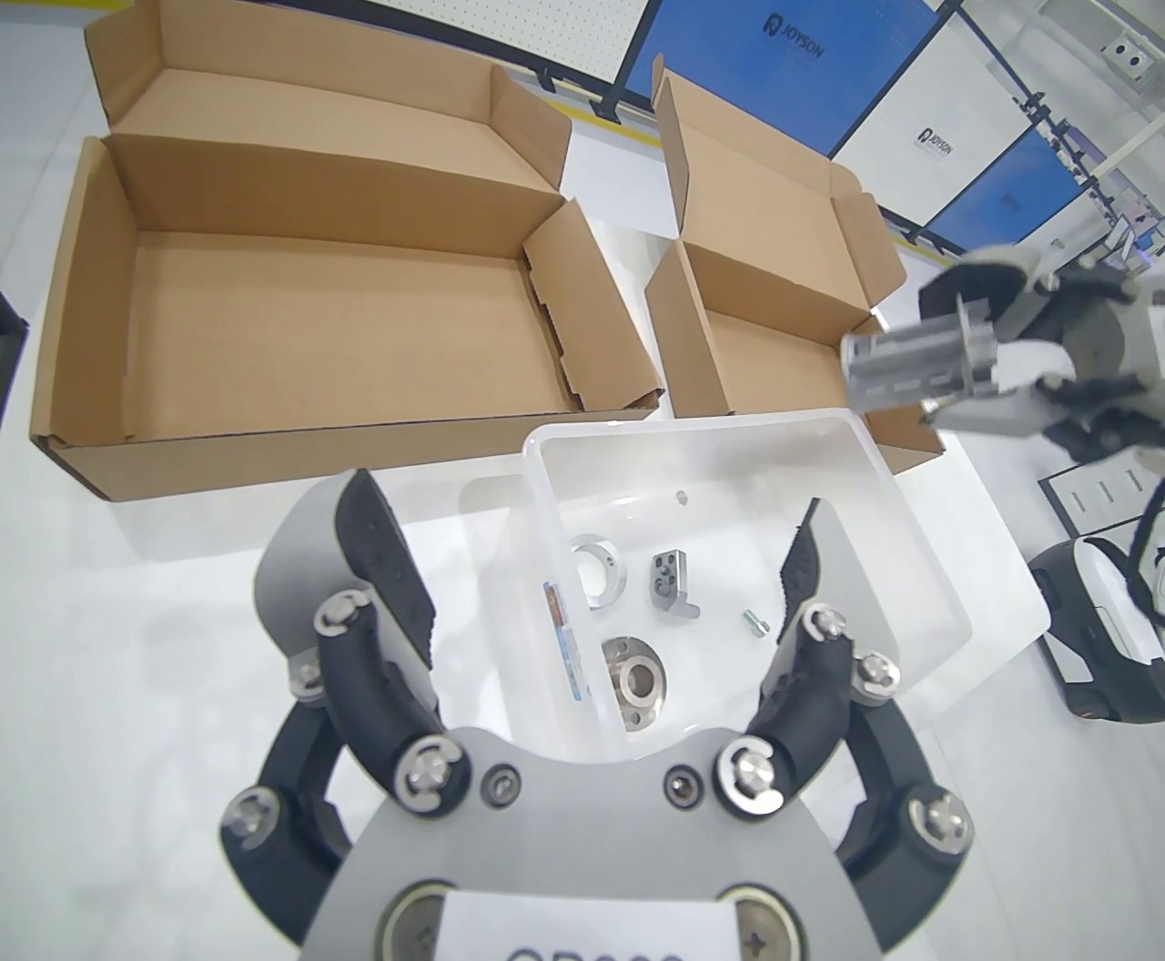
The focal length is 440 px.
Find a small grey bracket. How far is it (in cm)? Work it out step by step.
Pixel: (669, 569)
Edge pixels: (662, 553), (679, 616)
Apparent size = sqrt((679 - 662)^2 + (616 - 553)^2) = 65 px
Physical size: about 4.7 cm
Depth = focal length * physical size / apparent size = 440 * 4.7 / 65 = 31.8 cm
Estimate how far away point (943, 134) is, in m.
2.486
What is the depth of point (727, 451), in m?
0.333
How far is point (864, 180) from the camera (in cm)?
268.6
